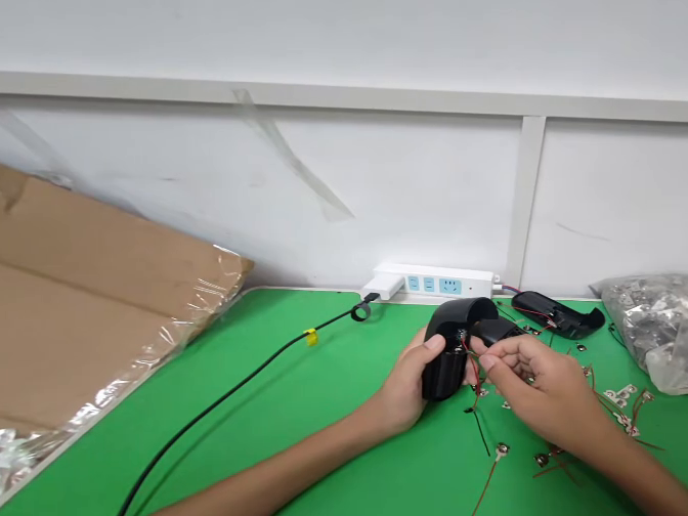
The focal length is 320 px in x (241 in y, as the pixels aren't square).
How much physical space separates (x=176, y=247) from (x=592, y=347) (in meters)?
0.54

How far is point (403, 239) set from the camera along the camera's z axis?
495mm

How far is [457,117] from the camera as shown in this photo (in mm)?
357

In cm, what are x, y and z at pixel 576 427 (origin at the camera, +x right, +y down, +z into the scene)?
(15.4, 16.4, 17.6)

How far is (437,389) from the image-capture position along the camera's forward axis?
0.28 meters

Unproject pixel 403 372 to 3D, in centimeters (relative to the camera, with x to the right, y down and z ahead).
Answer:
(4.1, 12.4, 26.3)

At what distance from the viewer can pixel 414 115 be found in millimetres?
373

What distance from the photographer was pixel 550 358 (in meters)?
0.22

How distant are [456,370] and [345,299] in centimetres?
27.3

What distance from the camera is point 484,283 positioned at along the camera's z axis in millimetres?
439

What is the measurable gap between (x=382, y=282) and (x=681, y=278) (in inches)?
17.23

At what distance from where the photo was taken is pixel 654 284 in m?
0.33

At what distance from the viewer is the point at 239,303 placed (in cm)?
58.9

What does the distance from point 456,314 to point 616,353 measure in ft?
0.83

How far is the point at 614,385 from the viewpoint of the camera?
26.5cm

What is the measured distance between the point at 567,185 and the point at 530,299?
0.21 m

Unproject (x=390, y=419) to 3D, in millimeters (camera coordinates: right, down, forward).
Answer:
(30, 177, 263)
